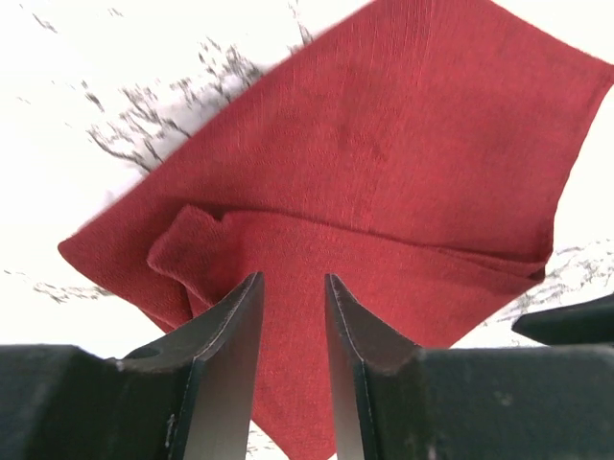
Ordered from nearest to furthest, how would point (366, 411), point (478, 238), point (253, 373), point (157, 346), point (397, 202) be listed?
point (366, 411), point (157, 346), point (253, 373), point (397, 202), point (478, 238)

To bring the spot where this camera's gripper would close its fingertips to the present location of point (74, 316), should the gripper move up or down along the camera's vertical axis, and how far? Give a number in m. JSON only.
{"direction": "down", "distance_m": 0.021}

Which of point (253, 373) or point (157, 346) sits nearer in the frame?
point (157, 346)

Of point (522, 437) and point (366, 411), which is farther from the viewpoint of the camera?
point (366, 411)

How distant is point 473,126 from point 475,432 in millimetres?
242

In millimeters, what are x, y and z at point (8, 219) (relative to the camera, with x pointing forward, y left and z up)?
(158, 128, 6)

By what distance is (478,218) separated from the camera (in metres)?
0.268

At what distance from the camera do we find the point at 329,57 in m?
0.183

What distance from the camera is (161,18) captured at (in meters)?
0.157

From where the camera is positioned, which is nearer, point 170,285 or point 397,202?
point 170,285

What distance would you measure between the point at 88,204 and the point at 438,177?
197mm

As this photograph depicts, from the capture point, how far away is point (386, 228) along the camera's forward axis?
23.5 cm

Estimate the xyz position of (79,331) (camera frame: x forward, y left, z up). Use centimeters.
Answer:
(18.5, 11.5, -4.8)

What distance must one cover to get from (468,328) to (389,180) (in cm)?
14.8

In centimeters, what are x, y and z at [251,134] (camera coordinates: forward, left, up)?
(17.8, 2.7, 4.7)

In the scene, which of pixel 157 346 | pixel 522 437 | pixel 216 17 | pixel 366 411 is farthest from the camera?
pixel 216 17

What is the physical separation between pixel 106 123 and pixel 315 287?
0.138 metres

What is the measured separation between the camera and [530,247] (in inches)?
11.67

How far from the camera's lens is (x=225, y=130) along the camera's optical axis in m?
0.172

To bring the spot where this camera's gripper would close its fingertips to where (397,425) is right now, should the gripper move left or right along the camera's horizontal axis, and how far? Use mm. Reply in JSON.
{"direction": "right", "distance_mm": 17}

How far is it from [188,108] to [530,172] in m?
0.239

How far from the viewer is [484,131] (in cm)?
24.2

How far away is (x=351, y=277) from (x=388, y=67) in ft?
0.401

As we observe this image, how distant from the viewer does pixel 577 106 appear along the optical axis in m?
0.267

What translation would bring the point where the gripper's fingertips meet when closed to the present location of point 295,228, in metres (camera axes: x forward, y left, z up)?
(0.056, 0.001, 0.022)

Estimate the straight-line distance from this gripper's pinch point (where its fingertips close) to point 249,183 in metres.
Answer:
0.062

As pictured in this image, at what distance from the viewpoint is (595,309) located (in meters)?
0.222
